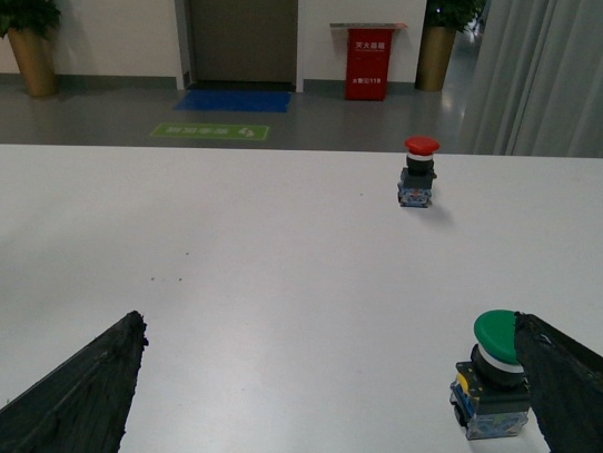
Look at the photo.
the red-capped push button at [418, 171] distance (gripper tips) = 42cm
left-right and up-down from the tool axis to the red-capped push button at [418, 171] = 14cm right, 12cm down
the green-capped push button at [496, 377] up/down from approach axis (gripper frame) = 12cm down
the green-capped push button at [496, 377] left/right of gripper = Right
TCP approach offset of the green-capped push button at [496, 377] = 9cm
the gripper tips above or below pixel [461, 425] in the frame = Above
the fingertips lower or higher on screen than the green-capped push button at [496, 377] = Higher
